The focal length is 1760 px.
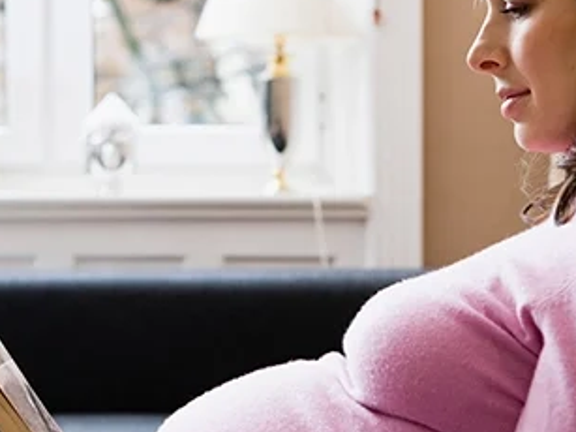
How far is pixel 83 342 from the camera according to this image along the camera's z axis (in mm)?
2684

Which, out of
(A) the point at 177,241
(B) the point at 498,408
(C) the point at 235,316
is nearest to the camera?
(B) the point at 498,408

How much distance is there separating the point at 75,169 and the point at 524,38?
245 centimetres

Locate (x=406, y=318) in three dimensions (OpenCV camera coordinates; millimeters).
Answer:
(96, 83, 1440)

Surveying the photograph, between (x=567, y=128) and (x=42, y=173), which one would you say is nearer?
(x=567, y=128)

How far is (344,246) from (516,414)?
6.96 feet

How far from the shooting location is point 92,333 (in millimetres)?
2682

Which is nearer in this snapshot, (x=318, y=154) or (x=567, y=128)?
(x=567, y=128)

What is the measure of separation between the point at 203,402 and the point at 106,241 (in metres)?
1.91

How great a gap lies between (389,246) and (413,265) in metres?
0.06

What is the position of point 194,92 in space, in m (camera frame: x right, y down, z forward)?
(-0.21, -0.27, 3.85)

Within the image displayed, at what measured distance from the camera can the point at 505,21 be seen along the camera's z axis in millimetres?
1510

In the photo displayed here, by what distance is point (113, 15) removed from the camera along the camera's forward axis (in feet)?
12.6

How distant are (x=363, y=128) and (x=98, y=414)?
1.12 m

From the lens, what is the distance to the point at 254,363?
105 inches

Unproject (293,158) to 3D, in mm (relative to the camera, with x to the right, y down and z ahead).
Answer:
(12, -124, 3811)

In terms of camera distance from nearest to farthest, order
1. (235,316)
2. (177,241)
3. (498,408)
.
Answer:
(498,408) → (235,316) → (177,241)

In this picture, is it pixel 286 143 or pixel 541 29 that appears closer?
pixel 541 29

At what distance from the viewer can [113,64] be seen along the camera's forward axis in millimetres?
3841

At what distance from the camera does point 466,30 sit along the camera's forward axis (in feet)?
11.5

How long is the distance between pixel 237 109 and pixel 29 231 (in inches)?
23.8

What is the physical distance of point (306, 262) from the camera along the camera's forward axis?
3.54 meters

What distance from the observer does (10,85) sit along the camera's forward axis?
3.81 meters
